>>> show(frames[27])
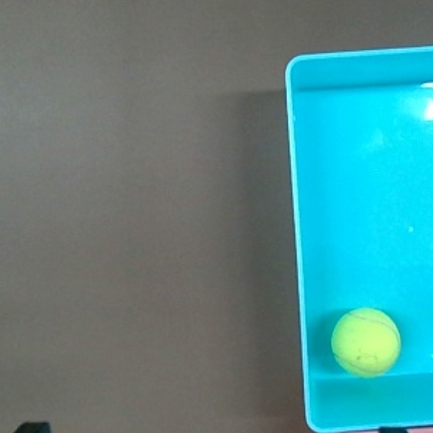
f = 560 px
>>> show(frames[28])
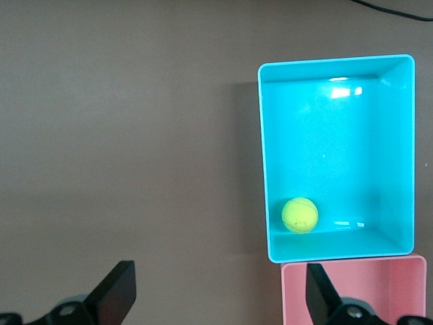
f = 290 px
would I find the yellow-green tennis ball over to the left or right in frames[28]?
right
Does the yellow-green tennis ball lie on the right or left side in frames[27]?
right
